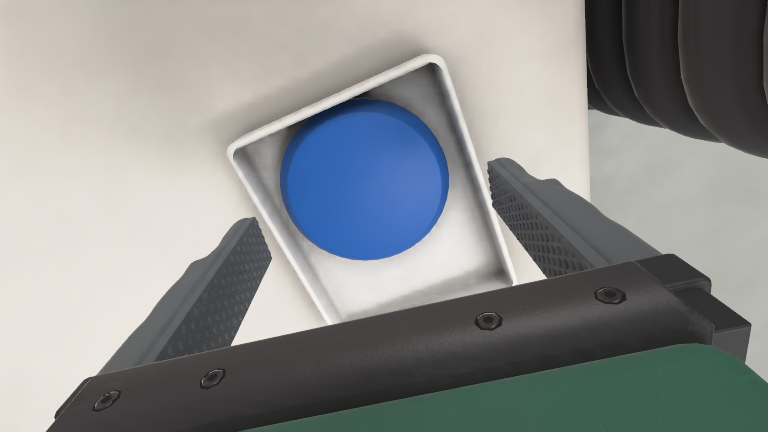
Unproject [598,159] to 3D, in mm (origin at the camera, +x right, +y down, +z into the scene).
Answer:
(631, -166, 1144)

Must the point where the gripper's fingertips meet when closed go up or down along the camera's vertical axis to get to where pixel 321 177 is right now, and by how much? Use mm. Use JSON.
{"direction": "up", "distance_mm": 20}

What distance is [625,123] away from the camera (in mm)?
1104

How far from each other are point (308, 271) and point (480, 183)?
4.91 inches

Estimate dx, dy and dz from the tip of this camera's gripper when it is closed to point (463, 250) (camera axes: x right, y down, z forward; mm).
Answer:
(60, 26, 85)

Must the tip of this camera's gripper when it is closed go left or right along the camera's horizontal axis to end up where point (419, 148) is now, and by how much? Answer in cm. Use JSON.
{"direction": "right", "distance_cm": 2.5}

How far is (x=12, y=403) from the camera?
1.035ft

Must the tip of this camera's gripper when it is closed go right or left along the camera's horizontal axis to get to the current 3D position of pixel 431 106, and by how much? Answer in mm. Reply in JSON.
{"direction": "right", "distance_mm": 33}

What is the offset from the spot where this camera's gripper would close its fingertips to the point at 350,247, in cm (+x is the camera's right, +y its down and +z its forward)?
(-1.7, 2.2, 5.8)

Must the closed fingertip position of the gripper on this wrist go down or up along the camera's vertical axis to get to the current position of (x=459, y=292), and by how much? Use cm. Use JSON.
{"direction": "down", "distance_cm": 5.6}

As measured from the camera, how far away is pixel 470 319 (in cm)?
6.8

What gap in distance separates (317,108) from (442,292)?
6.14 inches

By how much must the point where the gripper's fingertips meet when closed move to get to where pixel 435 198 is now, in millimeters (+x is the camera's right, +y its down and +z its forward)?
(35, -9, 49)

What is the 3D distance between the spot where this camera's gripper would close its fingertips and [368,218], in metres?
0.05

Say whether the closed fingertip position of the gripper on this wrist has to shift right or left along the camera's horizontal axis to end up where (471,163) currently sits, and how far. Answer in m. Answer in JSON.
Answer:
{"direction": "right", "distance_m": 0.055}

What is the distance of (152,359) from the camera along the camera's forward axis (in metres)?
0.10

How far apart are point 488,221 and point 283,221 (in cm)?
13.3

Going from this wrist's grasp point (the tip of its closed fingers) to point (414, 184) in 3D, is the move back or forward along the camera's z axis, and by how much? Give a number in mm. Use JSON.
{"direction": "forward", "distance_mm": 41}

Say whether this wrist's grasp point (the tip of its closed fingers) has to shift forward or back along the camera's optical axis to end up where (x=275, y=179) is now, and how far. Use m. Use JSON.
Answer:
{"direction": "forward", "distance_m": 0.060}

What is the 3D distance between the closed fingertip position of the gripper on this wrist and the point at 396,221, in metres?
0.05
